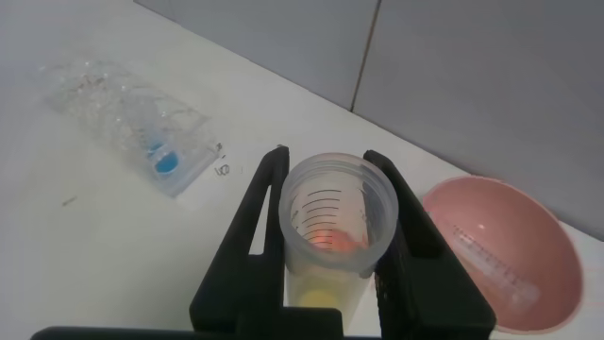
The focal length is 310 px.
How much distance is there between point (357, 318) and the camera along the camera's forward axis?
0.308m

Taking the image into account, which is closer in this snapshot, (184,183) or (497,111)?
(497,111)

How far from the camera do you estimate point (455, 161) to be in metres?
0.418

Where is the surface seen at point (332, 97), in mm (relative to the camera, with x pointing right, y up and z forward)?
(50, 116, 472)

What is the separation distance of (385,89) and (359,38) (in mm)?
74

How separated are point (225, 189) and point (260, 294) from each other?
328mm

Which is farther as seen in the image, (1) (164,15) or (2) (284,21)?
(1) (164,15)

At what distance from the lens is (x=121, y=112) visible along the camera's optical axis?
0.440m

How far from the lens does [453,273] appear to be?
0.238ft

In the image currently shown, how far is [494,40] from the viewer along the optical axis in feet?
0.948

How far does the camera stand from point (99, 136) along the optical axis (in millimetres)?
419

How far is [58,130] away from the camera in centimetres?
42.3

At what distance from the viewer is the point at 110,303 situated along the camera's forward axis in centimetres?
30.6

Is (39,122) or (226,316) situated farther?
(39,122)

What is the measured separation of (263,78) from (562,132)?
0.398 m

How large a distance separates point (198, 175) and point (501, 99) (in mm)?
361

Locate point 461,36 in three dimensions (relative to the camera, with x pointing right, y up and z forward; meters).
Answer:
(0.161, 0.137, 0.303)
